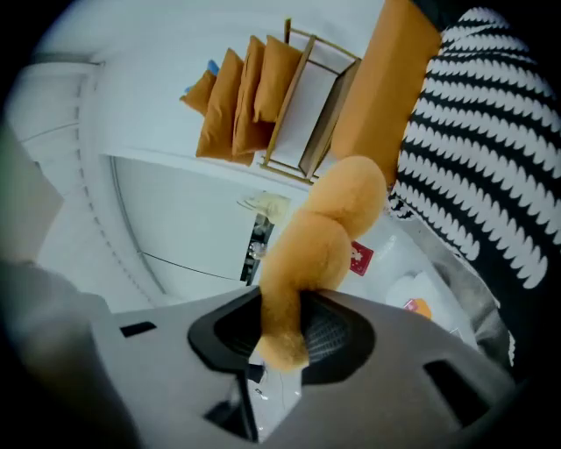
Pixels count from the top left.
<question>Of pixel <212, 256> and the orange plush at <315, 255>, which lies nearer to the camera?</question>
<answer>the orange plush at <315, 255></answer>
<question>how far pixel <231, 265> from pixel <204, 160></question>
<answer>1.31 m</answer>
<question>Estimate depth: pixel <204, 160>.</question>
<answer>0.84 m</answer>
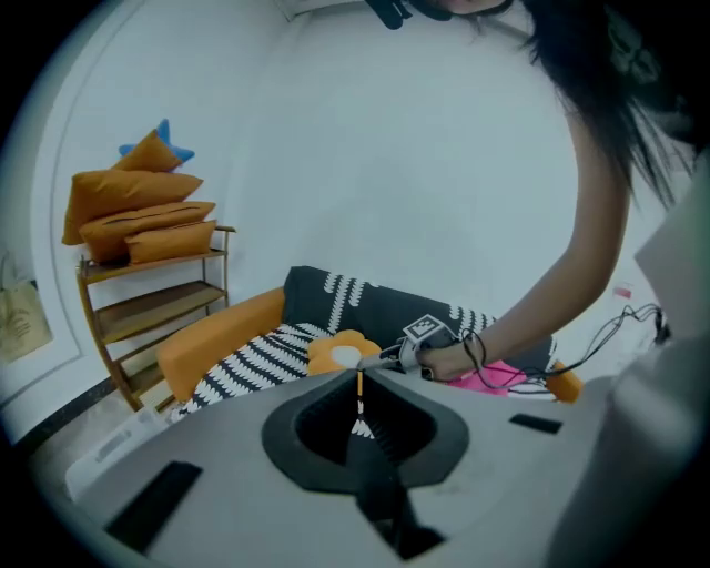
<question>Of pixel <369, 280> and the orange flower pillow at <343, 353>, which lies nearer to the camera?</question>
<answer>the orange flower pillow at <343, 353></answer>
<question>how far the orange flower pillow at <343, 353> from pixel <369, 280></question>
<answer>0.37 m</answer>
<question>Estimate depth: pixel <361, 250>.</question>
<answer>0.78 m</answer>
